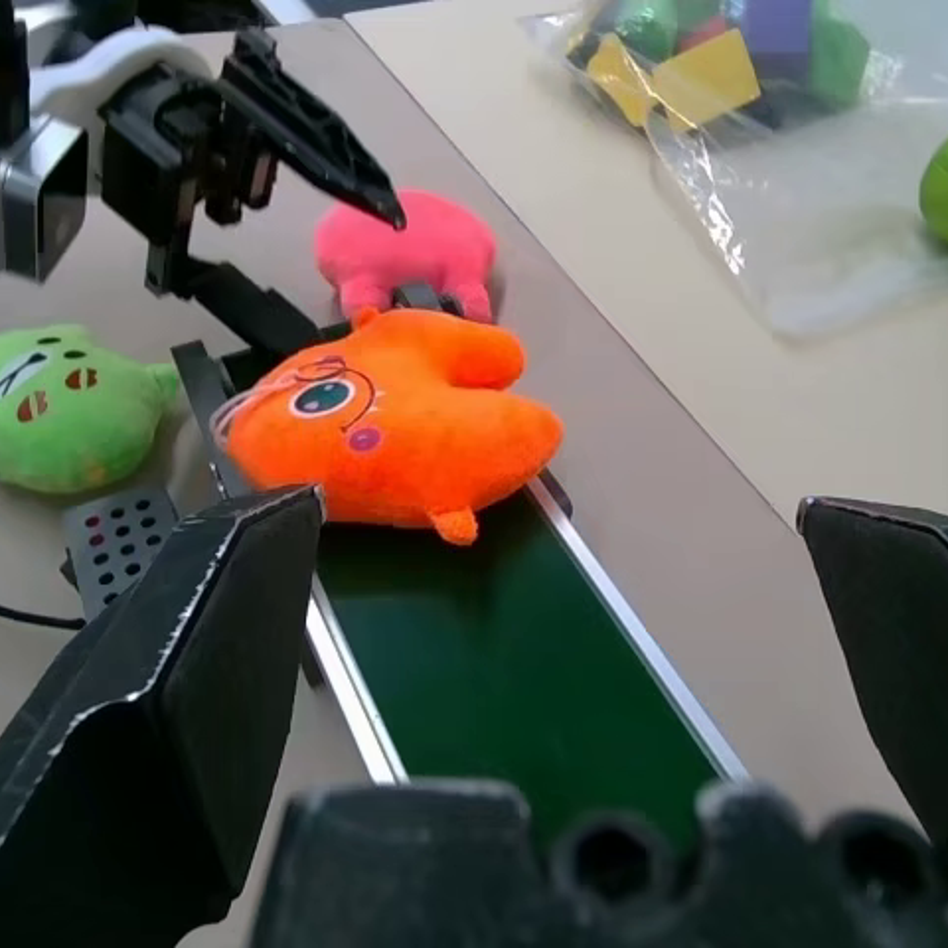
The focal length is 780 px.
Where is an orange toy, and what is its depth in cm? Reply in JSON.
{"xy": [394, 415], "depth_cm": 25.6}
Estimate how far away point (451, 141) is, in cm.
54.4
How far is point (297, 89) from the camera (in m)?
0.275
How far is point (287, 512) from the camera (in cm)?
8.9
